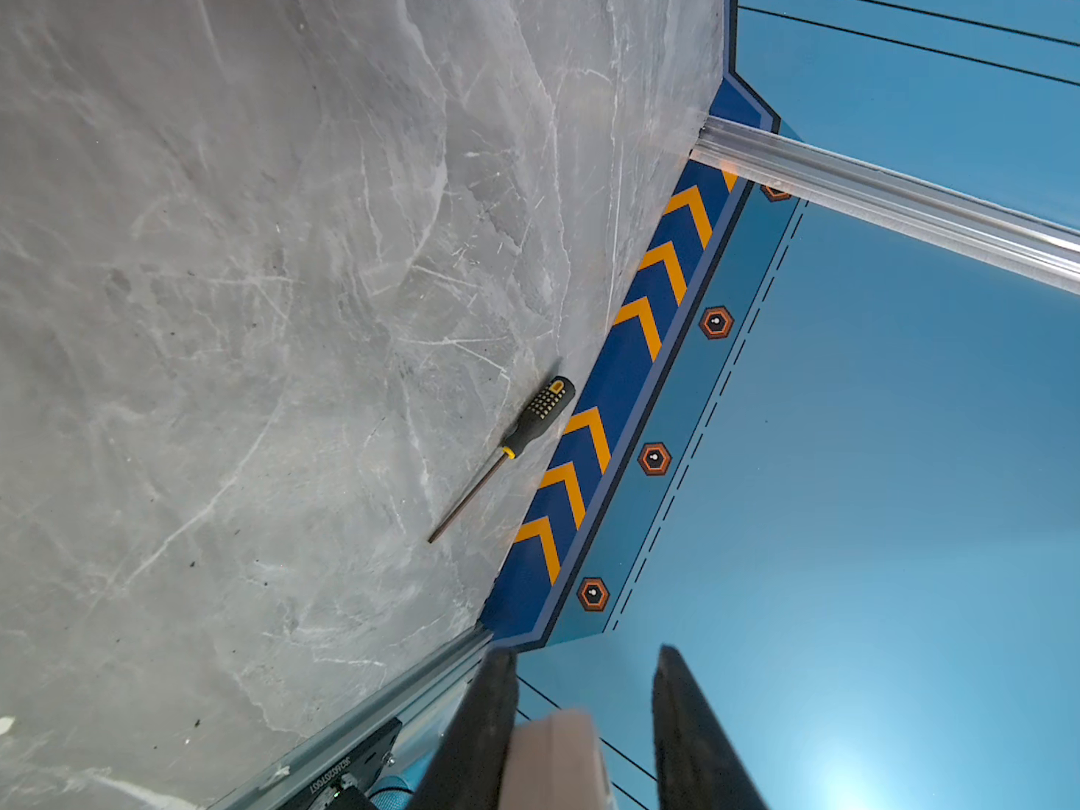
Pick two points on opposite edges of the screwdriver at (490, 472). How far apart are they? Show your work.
Physical size ≈ 16.6 cm
Opposite edges: (449, 524), (567, 379)
Size in the image = √((567 - 449)² + (524 - 379)²) = 187 px
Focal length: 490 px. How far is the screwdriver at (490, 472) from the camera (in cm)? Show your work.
Depth = focal length · physical size / size in the image = 490 · 16.6 / 187 = 43.5 cm
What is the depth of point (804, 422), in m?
0.643
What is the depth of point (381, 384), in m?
0.278
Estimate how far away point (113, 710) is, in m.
0.211
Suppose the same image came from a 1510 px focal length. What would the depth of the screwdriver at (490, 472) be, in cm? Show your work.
Depth = focal length · physical size / size in the image = 1510 · 16.6 / 187 = 134.0 cm
